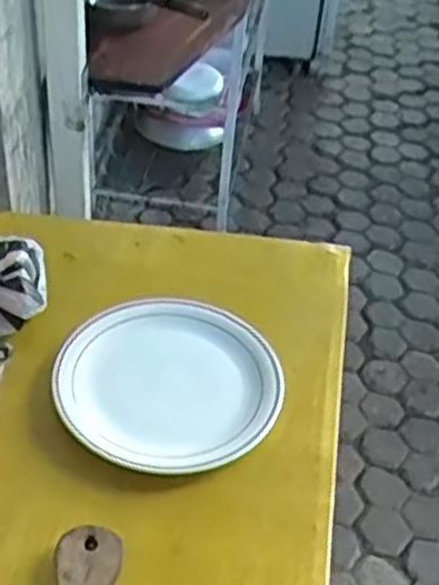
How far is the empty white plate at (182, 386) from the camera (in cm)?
82.6
